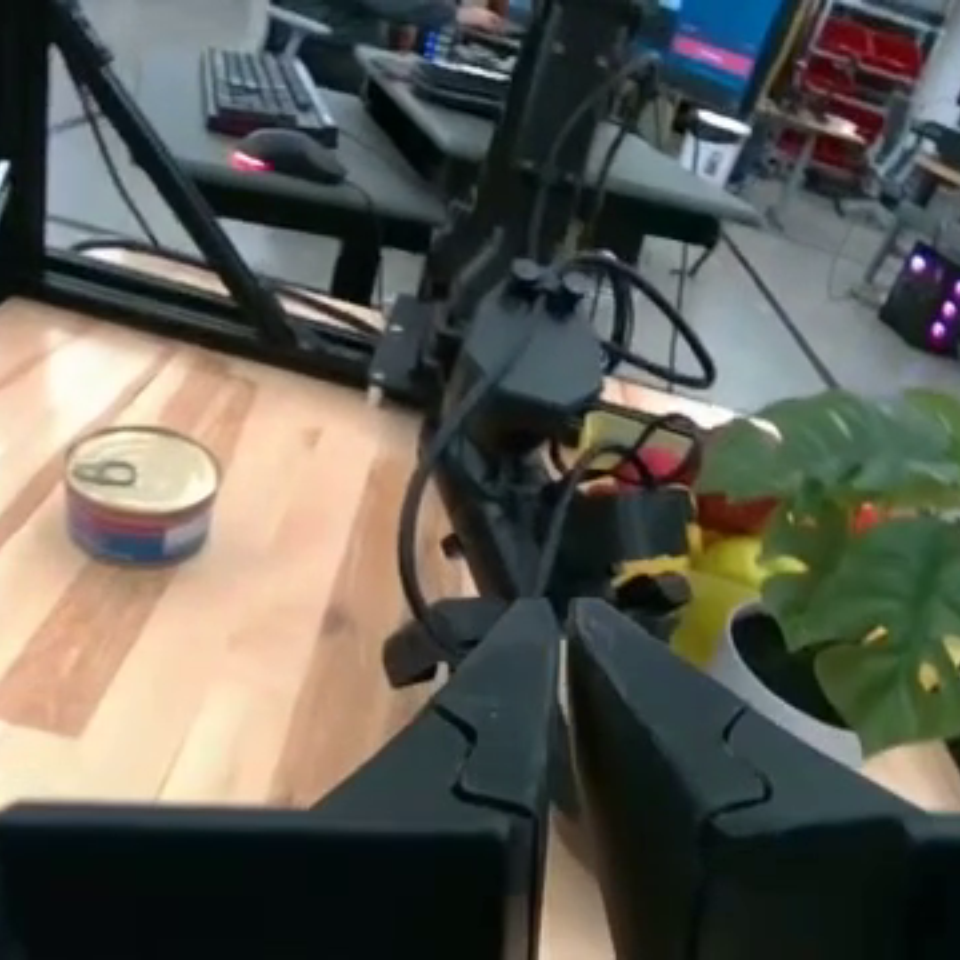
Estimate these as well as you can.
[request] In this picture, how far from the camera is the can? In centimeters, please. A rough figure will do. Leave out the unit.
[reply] 49
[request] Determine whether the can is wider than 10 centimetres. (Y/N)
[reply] N
